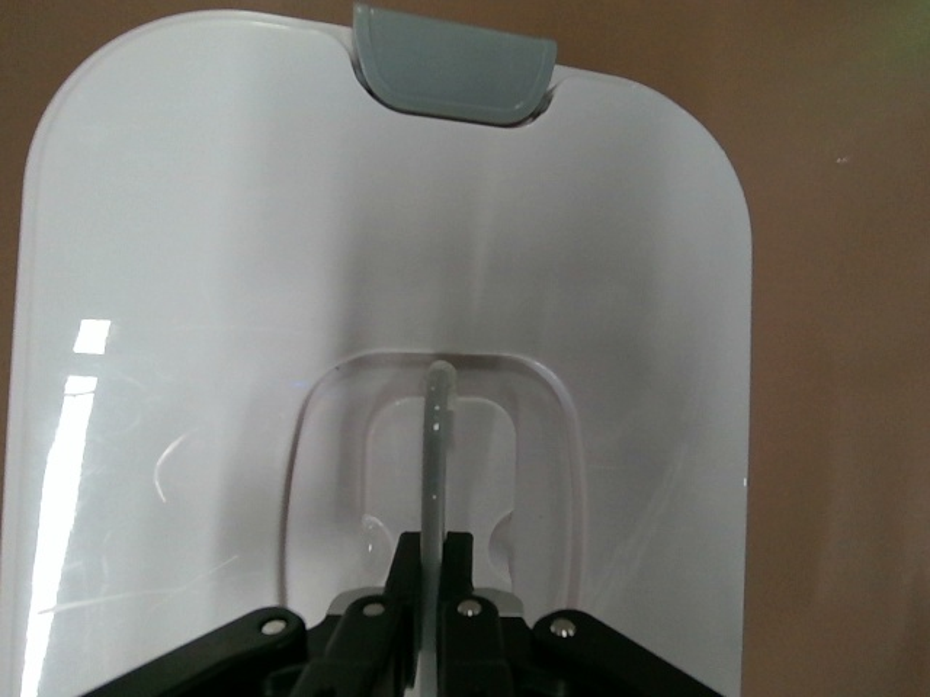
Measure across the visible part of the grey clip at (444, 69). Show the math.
True span ≈ 6.9 cm
Edges: (354, 52), (548, 89)
Span in the image = √((548 − 354)² + (89 − 52)²) = 197 px
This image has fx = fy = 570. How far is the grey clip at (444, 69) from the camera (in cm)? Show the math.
Depth = focal length × true span / span in the image = 570 × 6.9 / 197 = 20.0 cm
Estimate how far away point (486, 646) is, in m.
0.10
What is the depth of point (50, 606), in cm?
16.6
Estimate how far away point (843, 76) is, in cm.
40.8
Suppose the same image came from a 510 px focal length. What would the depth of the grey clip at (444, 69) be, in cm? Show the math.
Depth = focal length × true span / span in the image = 510 × 6.9 / 197 = 17.9 cm
